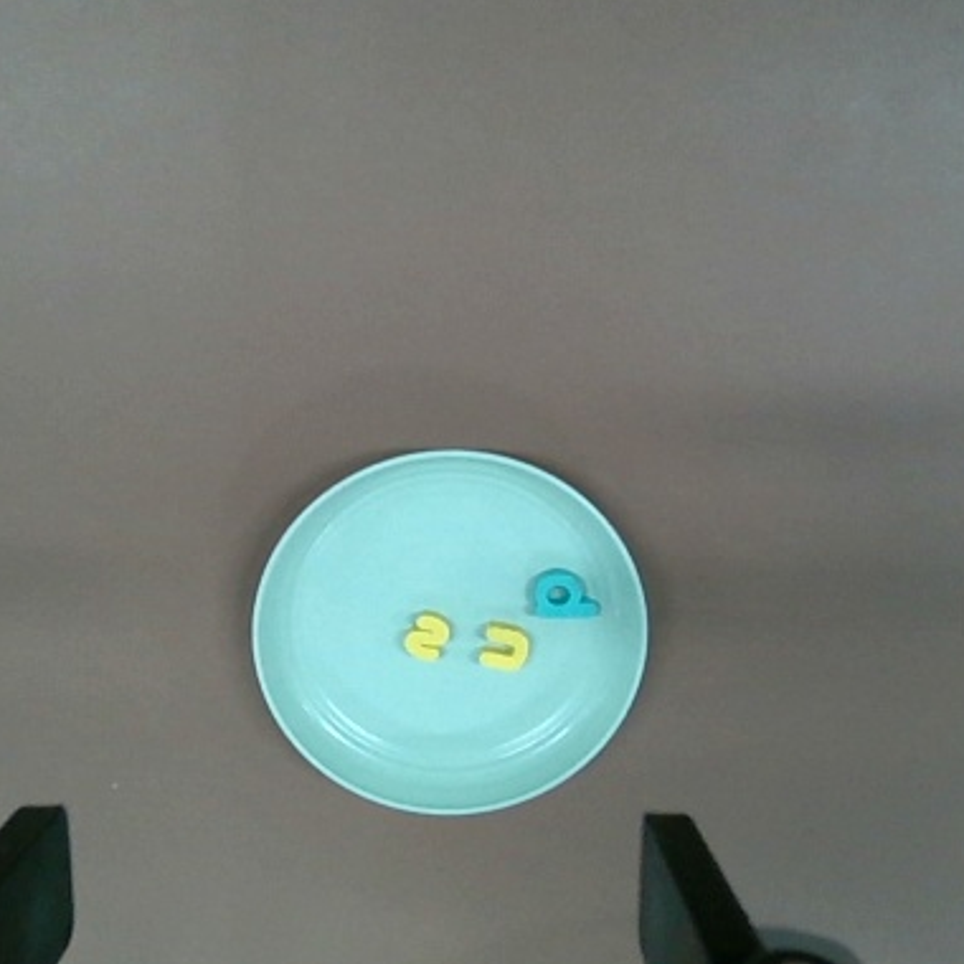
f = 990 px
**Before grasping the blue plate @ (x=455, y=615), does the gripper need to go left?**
No

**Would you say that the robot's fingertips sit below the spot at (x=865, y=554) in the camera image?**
Yes

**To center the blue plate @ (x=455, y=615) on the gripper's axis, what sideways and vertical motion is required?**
Right by 2.7 cm, down by 5.1 cm

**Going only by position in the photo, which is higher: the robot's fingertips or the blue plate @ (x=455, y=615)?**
The blue plate @ (x=455, y=615)

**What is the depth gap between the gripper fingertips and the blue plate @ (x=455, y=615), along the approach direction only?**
Around 34.2 cm

